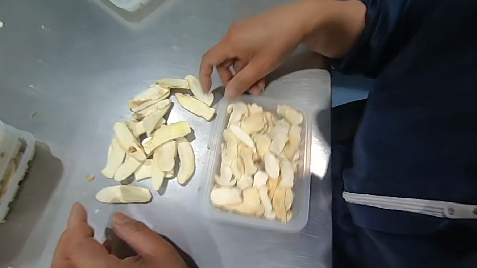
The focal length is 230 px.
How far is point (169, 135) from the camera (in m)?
0.31
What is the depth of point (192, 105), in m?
0.33
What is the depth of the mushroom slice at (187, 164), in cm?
30.5
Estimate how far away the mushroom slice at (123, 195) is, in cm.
29.1
